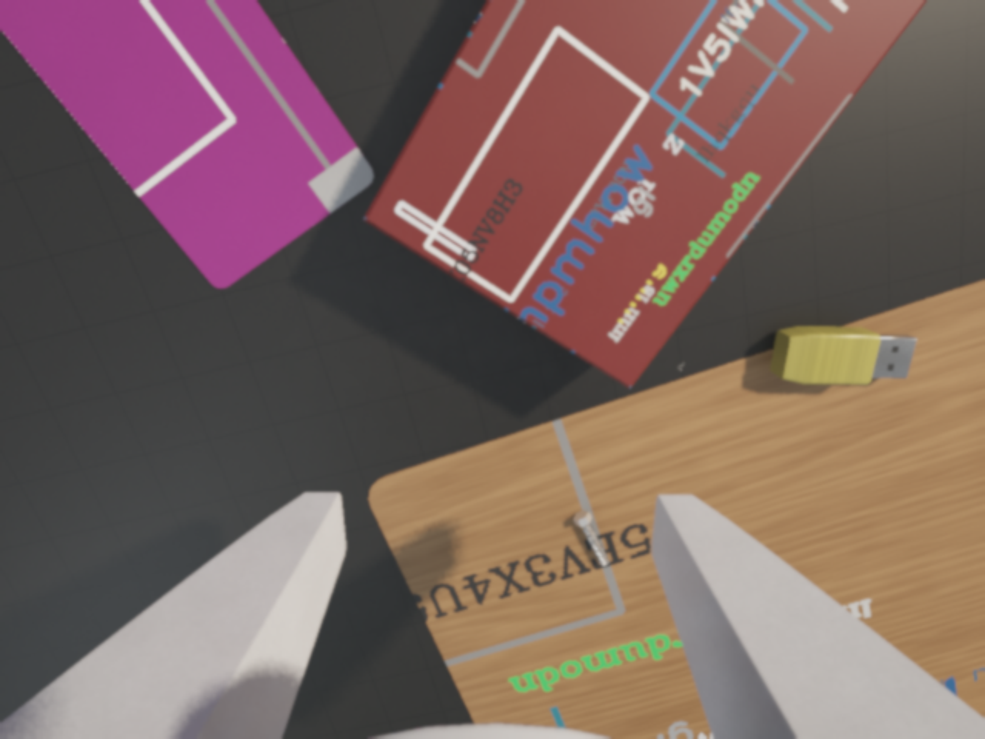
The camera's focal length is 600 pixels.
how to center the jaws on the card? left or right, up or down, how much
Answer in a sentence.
To line the gripper up with the card, it should move 0.075 m to the left and 0.084 m up.

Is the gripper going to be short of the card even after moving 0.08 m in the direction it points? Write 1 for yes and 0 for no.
0

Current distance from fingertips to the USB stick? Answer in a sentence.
Right now, the USB stick is 0.108 m from the gripper tips.

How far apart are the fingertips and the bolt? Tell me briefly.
Distance from the fingertips to the bolt: 0.069 m.

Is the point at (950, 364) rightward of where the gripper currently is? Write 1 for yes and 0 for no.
1

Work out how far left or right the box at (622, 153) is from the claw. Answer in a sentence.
Taken left-right from the claw, the box is located 0.027 m to the right.

